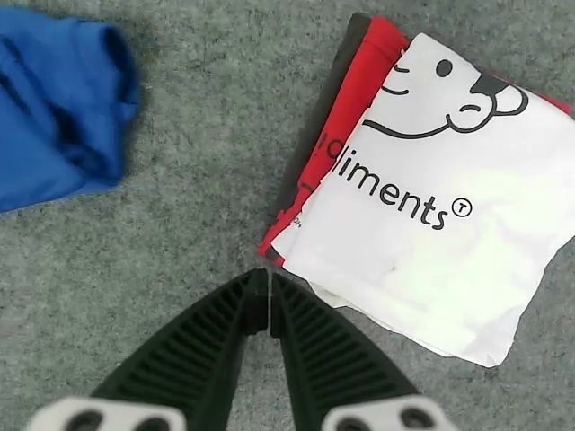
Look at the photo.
Find the depth of the white shirt at x=431, y=216.
Options: 8cm | 14cm | 25cm | 5cm
Answer: 25cm
Which is the more faraway one, the red shirt at x=359, y=100 or the point at x=476, y=62?
Options: the red shirt at x=359, y=100 | the point at x=476, y=62
Answer: the point at x=476, y=62
Estimate depth: the point at x=118, y=274.
Options: 3cm | 6cm | 13cm | 27cm
Answer: 27cm
Find the depth of the point at x=245, y=119.
Options: 27cm | 13cm
Answer: 27cm
